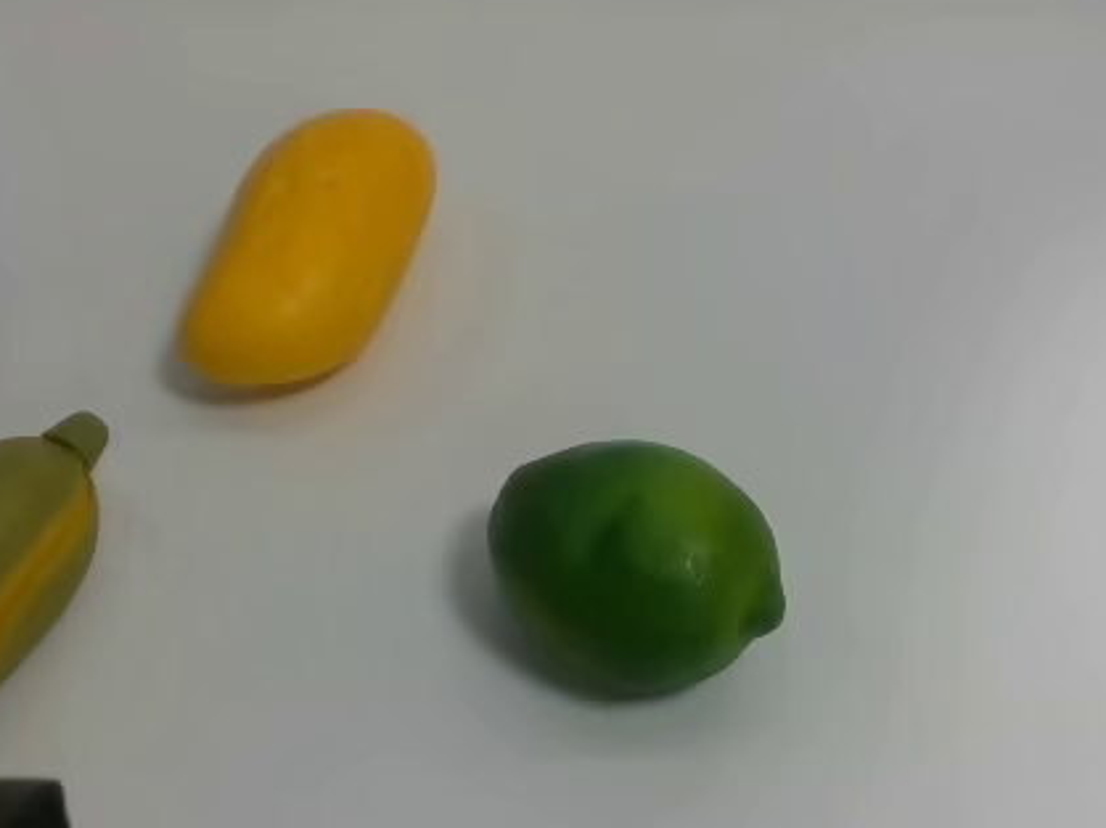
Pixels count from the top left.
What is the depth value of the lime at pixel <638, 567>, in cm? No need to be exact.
42
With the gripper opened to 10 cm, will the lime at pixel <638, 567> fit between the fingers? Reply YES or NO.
YES
